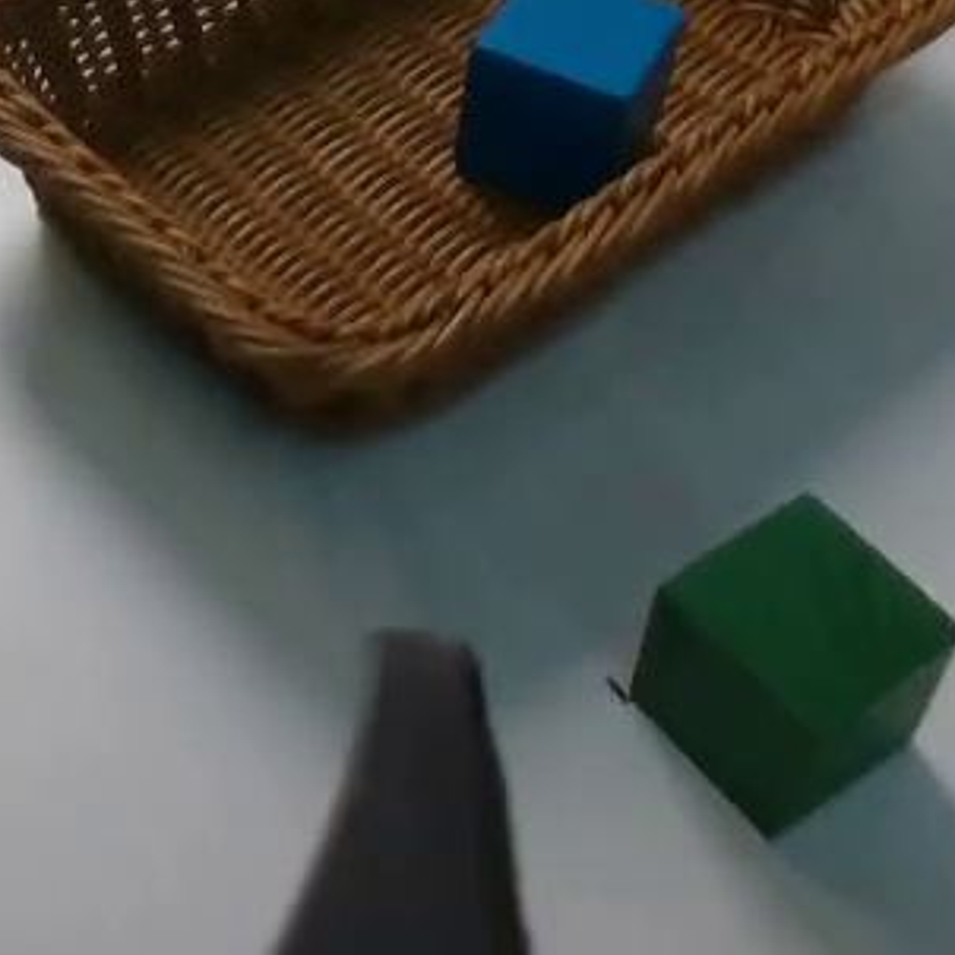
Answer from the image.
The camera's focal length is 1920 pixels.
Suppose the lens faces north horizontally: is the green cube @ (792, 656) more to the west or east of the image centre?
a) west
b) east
b
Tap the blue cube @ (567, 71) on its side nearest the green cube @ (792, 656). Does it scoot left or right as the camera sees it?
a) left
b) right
a
